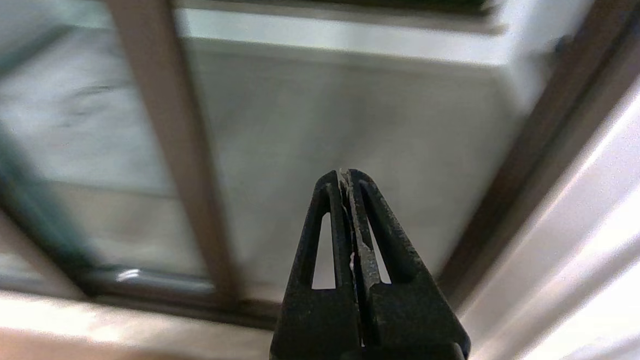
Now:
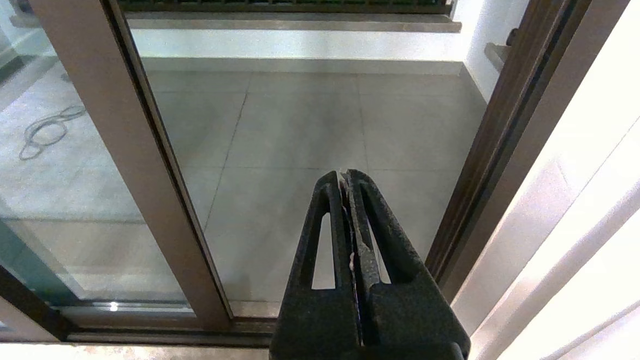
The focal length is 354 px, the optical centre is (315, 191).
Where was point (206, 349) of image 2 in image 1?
[217, 326]
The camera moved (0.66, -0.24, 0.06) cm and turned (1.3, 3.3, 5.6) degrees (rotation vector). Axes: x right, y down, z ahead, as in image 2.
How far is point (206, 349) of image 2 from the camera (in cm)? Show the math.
Same point in image 1: (217, 326)
Lens distortion: small
Corrected for the turn = (217, 326) rotated by (-1.3, -3.3, -5.6) degrees = (208, 348)
Disparity in x = 208 - 206 = 2 px, too small to triangulate
Depth ~ 109.4 cm
